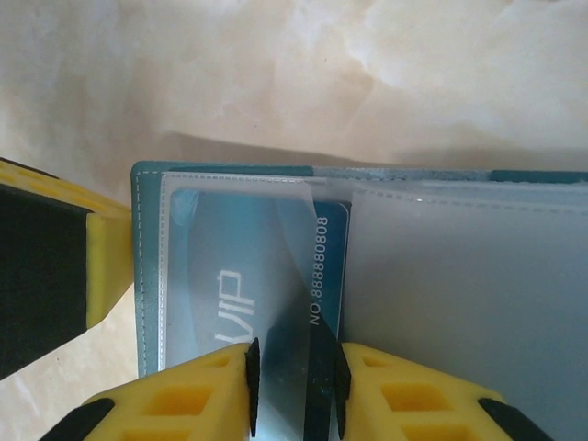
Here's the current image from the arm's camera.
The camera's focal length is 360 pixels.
In the left-right direction, how far is the card holder @ (478, 303) from the fingers, in cm?
4 cm right.
